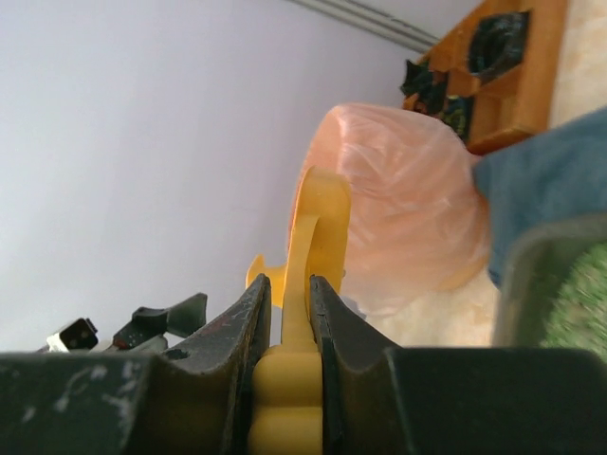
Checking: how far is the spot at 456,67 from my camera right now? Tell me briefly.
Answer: 25 in.
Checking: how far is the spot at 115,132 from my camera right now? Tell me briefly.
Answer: 29 in.
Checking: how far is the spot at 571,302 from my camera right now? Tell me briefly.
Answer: 14 in.
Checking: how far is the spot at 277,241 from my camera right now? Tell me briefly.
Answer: 32 in.
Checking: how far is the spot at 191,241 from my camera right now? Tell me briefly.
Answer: 31 in.
